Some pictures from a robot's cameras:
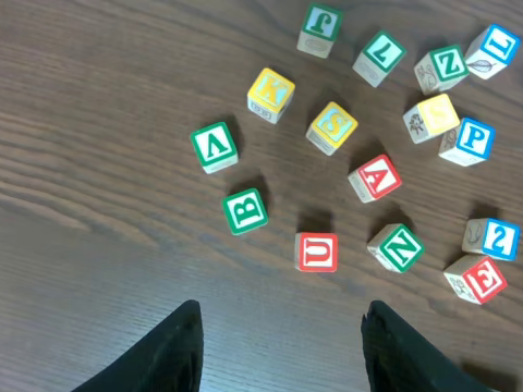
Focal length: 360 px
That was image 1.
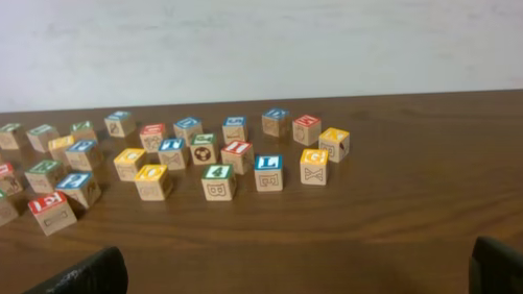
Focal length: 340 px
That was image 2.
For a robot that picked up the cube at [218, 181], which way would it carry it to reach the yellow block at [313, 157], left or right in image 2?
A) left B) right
B) right

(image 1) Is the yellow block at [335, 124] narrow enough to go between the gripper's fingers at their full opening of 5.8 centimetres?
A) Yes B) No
A) Yes

